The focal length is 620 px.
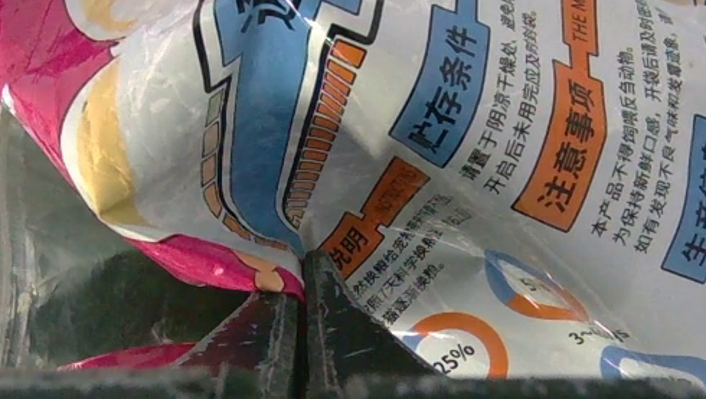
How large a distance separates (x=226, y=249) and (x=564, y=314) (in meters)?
0.08

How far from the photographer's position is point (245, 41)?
0.11 metres

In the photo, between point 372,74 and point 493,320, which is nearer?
point 372,74

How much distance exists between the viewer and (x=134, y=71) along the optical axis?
0.11 meters

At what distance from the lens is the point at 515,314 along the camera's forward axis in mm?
142

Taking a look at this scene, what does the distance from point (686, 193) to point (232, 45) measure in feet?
0.34

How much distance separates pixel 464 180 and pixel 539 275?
0.03 m

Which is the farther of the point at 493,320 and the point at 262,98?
the point at 493,320

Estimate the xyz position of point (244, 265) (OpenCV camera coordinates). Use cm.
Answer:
(-2.2, 1.3, 12.3)

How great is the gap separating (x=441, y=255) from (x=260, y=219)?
40 millimetres

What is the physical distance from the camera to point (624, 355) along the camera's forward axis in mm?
146

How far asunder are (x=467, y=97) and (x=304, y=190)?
3.5 cm

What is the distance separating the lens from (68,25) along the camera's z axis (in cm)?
11.7

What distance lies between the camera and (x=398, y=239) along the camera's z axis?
5.19 inches

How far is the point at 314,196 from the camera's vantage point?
12.2 cm

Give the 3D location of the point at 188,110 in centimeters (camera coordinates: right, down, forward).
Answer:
(-2.9, -1.6, 10.8)

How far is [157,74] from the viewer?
0.347ft

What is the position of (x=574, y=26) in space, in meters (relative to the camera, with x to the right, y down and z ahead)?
(0.046, -0.036, 0.131)

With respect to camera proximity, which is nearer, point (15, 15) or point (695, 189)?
point (15, 15)

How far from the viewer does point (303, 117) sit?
0.11 meters

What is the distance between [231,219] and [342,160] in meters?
0.02
